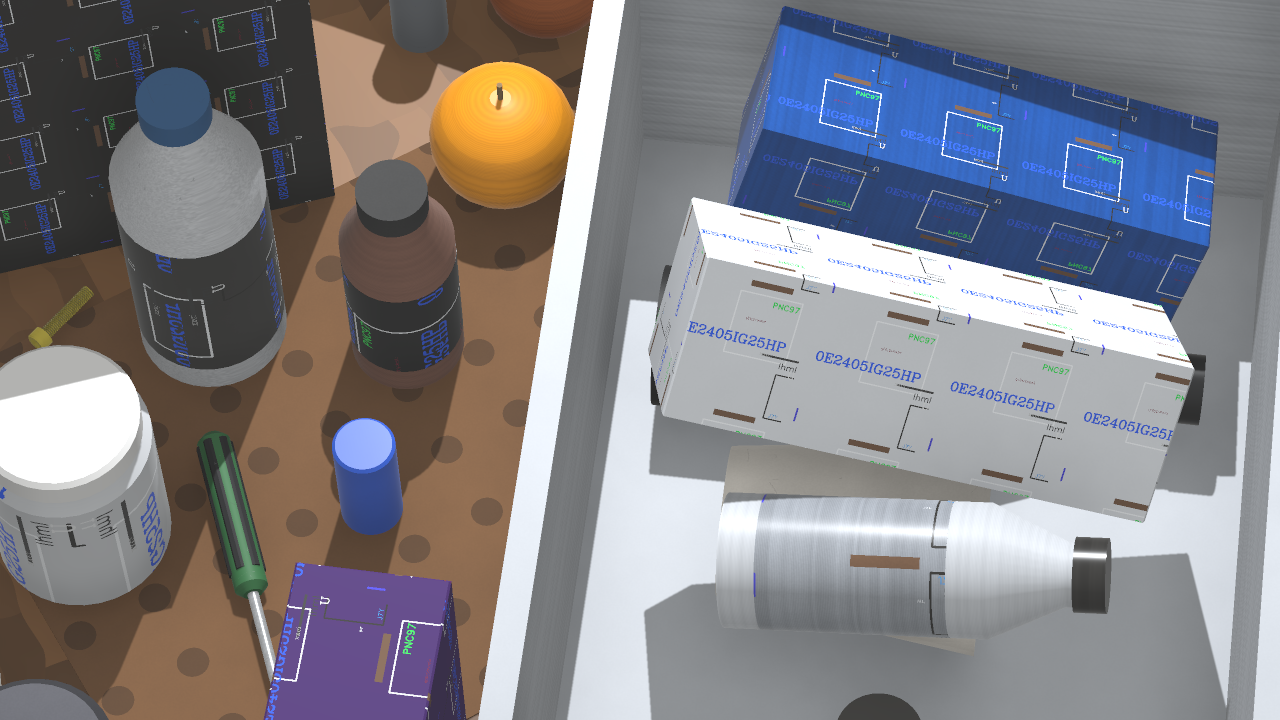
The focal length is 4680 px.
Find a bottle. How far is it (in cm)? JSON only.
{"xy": [897, 567], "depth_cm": 183.1}
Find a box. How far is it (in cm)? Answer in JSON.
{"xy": [918, 361], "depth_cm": 183.8}
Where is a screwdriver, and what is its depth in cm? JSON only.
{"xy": [236, 529], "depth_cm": 197.0}
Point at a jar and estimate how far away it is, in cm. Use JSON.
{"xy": [78, 477], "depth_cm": 188.2}
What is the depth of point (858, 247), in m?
1.878
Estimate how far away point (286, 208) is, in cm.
206.8
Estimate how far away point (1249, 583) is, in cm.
186.1
